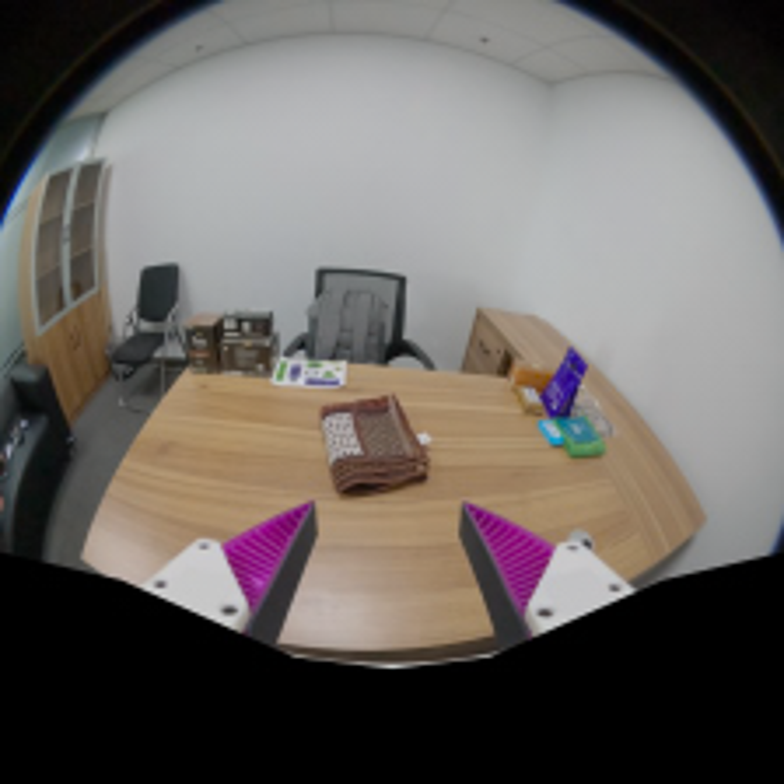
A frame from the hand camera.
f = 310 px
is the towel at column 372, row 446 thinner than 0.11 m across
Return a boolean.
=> False
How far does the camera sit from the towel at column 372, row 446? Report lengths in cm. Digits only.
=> 55.6
